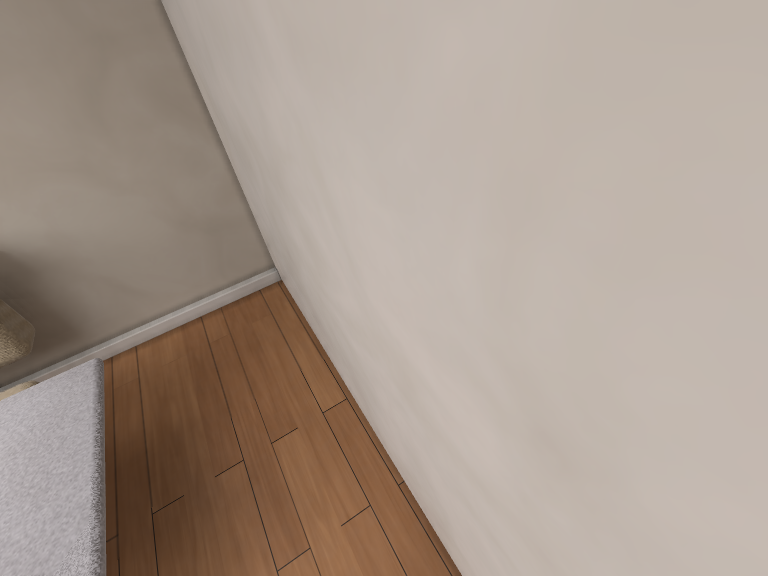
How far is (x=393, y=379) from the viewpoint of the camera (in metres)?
0.819

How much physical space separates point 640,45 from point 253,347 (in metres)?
2.141

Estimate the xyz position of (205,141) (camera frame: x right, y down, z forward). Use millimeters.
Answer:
(-892, -732, 1811)

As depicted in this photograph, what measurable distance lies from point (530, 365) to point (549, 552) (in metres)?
0.325

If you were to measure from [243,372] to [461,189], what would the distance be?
1.922 meters

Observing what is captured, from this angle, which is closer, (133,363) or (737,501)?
(737,501)

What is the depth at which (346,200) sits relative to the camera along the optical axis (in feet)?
1.816

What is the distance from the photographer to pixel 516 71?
7.95 inches

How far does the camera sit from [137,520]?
1.481m

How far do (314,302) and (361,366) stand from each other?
42.6 cm

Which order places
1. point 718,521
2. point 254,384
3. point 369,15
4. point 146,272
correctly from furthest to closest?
1. point 146,272
2. point 254,384
3. point 369,15
4. point 718,521

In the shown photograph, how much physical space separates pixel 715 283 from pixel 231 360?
2143 millimetres

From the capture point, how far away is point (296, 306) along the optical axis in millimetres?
2261

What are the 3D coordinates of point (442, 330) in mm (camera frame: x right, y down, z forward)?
(73, 53, 453)

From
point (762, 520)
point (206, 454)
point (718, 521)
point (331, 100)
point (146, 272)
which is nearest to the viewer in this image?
point (762, 520)

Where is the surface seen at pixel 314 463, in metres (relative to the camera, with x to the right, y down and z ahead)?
(-0.299, 0.756, 1.562)

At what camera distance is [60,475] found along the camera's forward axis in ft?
3.788

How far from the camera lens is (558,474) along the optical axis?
36.0cm

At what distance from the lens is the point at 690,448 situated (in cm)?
21.2

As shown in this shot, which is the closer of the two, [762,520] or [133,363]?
[762,520]

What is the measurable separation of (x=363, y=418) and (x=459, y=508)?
0.914 meters

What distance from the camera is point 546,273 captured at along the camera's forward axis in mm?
251

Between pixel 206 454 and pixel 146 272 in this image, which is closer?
pixel 206 454
